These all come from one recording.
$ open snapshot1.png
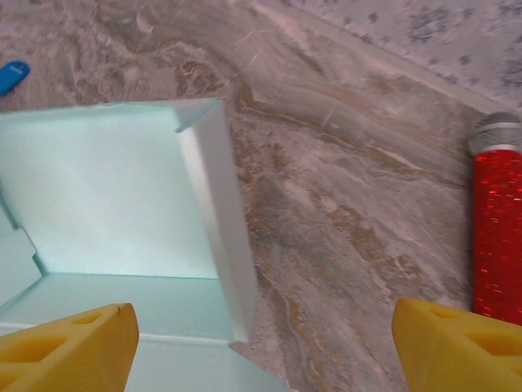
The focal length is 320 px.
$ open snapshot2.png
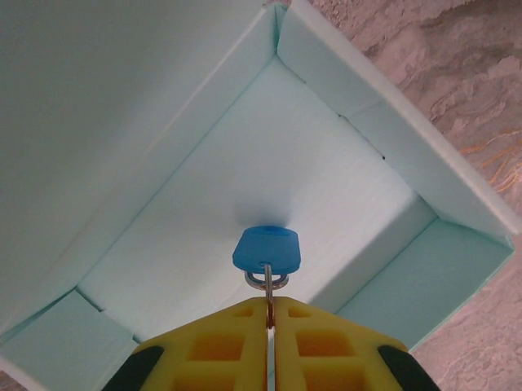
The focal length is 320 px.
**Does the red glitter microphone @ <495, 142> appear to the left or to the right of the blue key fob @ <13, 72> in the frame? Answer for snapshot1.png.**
Right

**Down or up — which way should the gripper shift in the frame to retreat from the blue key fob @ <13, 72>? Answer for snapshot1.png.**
Down

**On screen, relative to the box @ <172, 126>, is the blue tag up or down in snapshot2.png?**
Down

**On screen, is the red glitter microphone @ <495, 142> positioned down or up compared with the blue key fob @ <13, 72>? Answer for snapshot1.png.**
Down

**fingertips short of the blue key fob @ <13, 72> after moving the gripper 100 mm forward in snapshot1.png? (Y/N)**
Y

